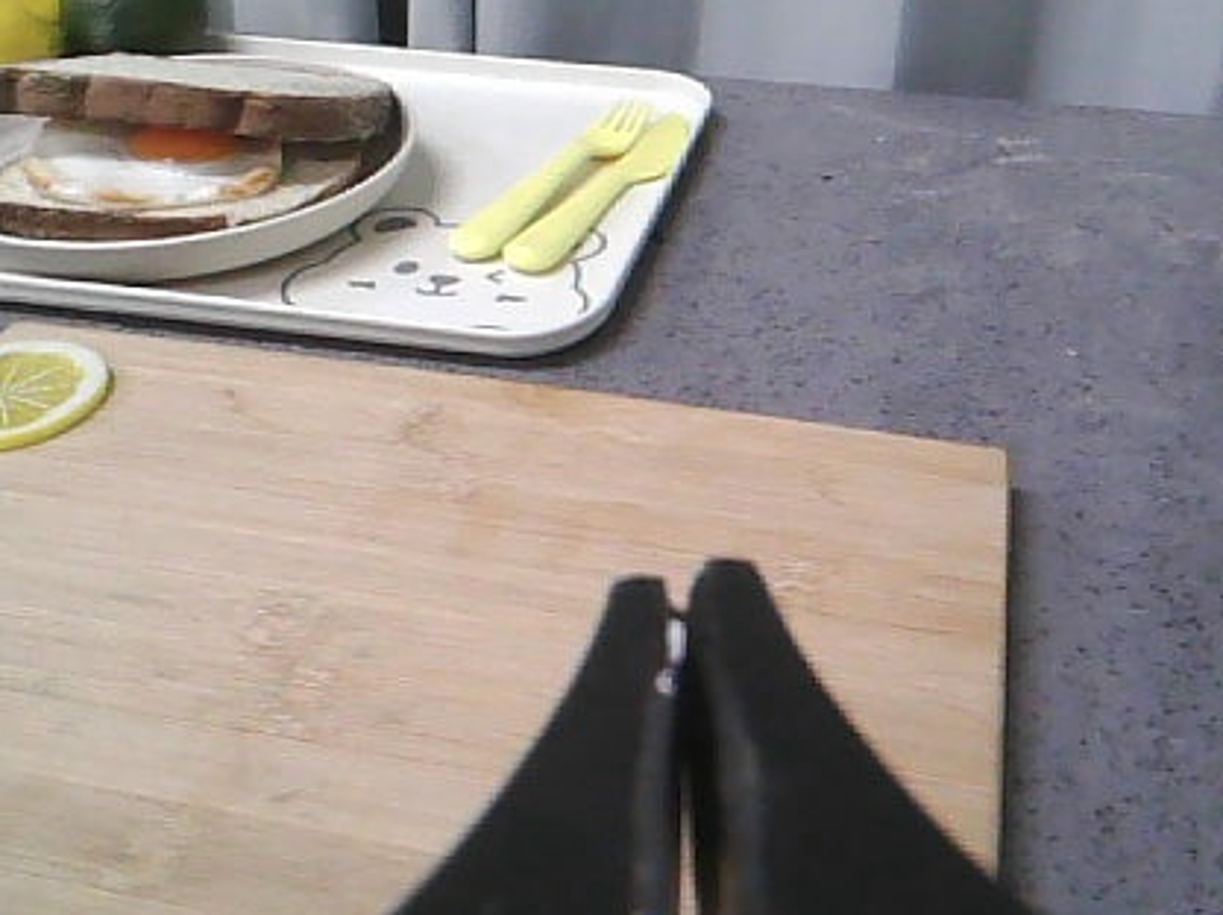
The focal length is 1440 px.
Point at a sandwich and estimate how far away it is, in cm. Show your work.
Position in the image: (156, 148)
Edge pixels: (30, 146), (397, 146)
Span in the image = 397 - 30 = 367 px
Physical span: about 14.4 cm
Distance from the camera = focal length * physical span / span in the image = 1440 * 14.4 / 367 = 56.5 cm
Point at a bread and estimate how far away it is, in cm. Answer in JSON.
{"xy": [265, 98], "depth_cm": 56.0}
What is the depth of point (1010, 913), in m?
0.068
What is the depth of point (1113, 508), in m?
0.429
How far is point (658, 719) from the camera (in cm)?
8.8
